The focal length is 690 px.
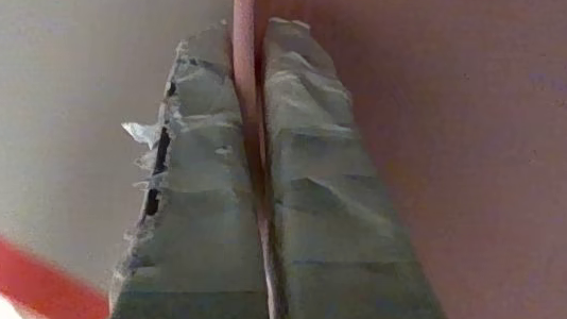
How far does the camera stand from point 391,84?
0.569ft

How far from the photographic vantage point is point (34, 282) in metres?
0.12

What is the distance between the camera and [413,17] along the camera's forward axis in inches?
6.87

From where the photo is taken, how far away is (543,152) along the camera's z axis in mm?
188

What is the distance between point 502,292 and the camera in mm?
181

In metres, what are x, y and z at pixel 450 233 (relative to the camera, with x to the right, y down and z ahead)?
(0.040, 0.018, 0.178)

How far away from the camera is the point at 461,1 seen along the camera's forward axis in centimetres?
18.0

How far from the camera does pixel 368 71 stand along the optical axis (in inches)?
6.67

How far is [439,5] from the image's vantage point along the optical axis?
0.18 m

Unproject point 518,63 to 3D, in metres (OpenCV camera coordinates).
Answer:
(0.060, -0.025, 0.186)

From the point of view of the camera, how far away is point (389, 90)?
6.82 inches
